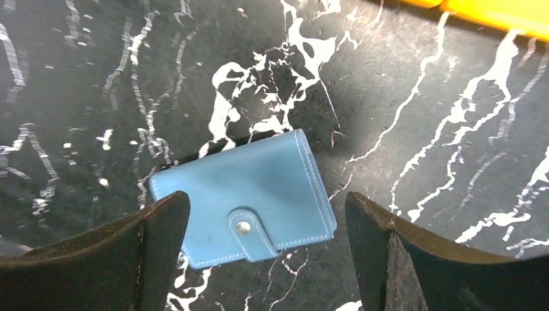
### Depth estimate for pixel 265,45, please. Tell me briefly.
Looks like 173 mm.

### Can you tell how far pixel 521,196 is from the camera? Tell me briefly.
About 186 mm from the camera.

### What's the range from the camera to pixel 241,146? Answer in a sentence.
Its depth is about 185 mm.

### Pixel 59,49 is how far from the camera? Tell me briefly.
Around 189 mm.

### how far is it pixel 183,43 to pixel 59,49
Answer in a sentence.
They're about 80 mm apart.

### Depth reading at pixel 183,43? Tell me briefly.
Approximately 179 mm.

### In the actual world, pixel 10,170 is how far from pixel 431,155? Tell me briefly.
Around 298 mm, point to point.

